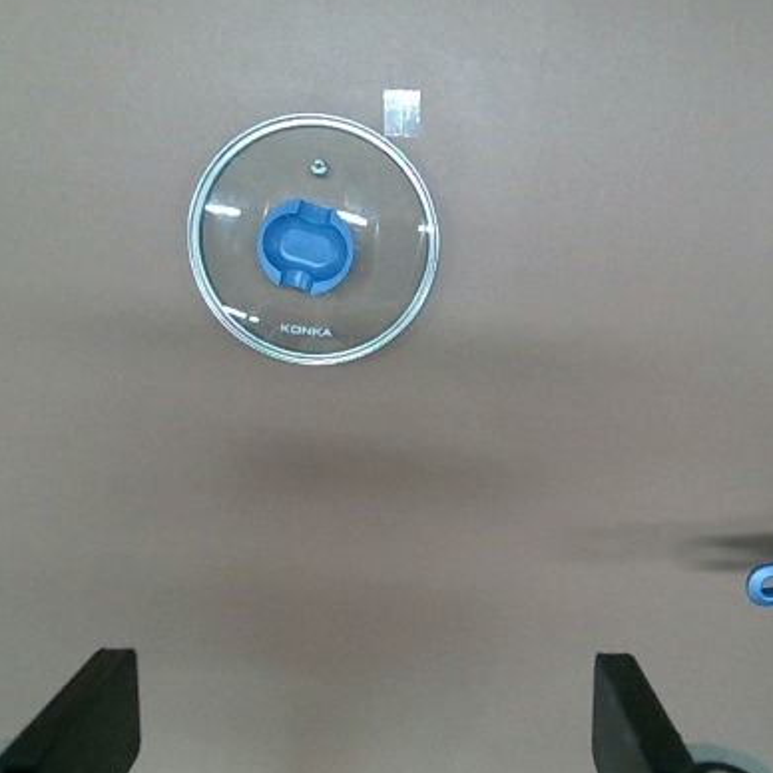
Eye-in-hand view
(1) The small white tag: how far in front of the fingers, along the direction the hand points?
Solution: The small white tag is 14.8 inches ahead.
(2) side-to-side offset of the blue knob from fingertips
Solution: 2.4 inches to the left to line up with the blue knob.
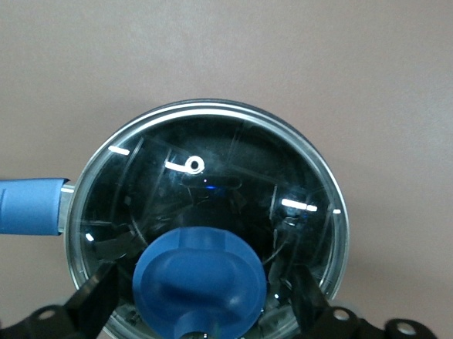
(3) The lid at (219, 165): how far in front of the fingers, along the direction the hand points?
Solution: The lid is 0.5 inches ahead.
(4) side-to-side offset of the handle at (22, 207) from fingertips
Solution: 4.5 inches to the left to line up with the handle at (22, 207).
